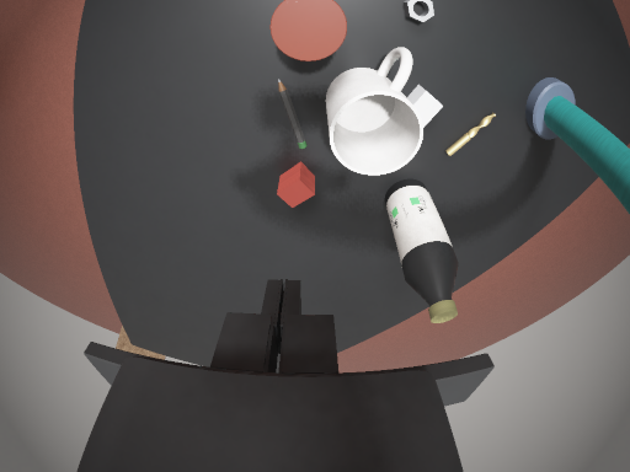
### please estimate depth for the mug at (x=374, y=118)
0.271m

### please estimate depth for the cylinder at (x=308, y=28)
0.147m

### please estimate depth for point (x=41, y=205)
1.142m

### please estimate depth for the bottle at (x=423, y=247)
0.264m

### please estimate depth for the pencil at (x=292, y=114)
0.264m

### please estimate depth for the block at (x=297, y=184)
0.301m

